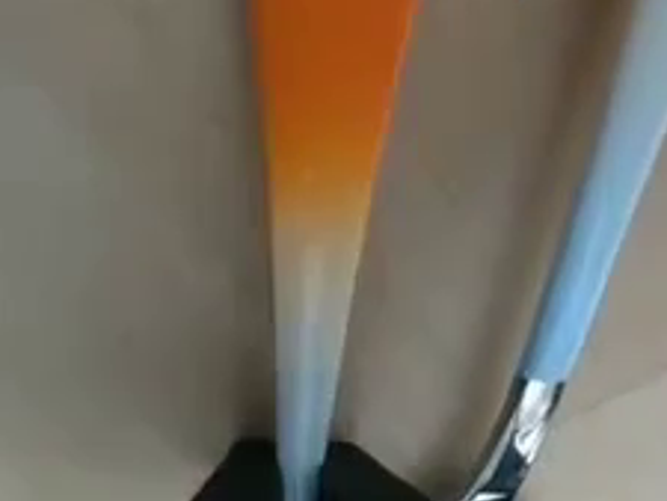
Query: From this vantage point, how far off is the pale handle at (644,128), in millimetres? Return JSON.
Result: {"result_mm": 86}
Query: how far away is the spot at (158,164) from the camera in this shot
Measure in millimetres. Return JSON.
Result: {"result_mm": 84}
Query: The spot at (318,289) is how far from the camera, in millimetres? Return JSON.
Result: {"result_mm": 92}
